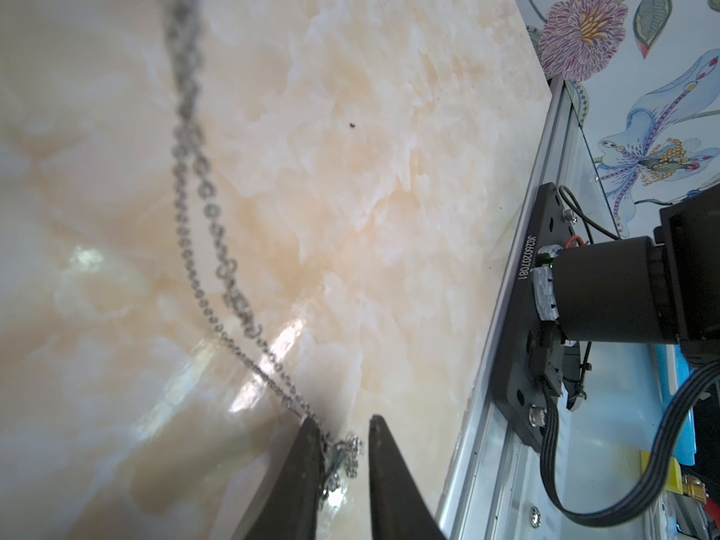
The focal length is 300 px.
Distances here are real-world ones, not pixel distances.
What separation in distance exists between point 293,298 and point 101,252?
0.172 ft

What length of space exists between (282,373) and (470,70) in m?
0.228

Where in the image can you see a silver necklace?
(210,189)

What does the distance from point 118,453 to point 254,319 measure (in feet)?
0.137

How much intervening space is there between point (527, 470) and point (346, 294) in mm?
170

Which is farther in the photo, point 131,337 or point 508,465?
point 508,465

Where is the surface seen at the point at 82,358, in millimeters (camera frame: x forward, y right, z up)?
(65, -62, -18)

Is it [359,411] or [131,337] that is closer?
[131,337]

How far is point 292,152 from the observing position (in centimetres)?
10.9

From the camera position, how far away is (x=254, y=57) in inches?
4.03

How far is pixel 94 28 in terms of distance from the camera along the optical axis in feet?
0.237

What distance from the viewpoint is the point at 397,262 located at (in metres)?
0.139

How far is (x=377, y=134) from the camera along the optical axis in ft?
0.463

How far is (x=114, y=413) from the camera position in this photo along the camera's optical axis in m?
0.068

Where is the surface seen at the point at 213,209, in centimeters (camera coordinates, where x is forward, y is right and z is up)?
(8.7, -4.4, 1.7)

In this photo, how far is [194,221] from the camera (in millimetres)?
83

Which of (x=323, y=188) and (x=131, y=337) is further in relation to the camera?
(x=323, y=188)

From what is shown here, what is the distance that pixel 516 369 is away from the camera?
0.183 metres
